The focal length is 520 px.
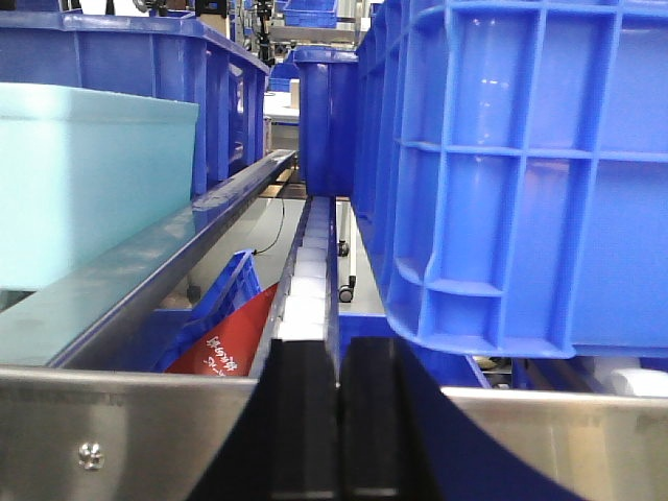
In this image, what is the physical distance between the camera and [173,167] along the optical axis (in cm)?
45.7

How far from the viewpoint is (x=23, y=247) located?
0.262 metres

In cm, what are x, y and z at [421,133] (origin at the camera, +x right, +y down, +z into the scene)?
(3.5, -4.2, 21.5)

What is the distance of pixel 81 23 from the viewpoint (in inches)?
17.26

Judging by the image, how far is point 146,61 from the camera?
46.1cm

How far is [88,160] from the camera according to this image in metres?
0.293

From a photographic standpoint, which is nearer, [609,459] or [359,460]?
[359,460]

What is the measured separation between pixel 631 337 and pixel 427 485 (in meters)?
0.188

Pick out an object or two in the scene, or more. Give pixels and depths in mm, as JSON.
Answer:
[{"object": "bin", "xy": [511, 177], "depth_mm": 194}]

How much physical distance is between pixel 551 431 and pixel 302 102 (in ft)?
1.639

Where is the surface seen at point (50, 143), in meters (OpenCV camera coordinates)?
(-0.142, -0.045, 0.262)

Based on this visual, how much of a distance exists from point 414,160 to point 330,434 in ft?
0.518

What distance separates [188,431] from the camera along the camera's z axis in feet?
0.562

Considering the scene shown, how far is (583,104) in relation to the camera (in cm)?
18.9

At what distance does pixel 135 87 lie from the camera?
464mm

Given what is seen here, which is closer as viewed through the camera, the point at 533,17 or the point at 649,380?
the point at 533,17

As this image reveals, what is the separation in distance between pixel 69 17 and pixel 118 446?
1.315ft

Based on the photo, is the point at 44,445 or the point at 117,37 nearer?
the point at 44,445
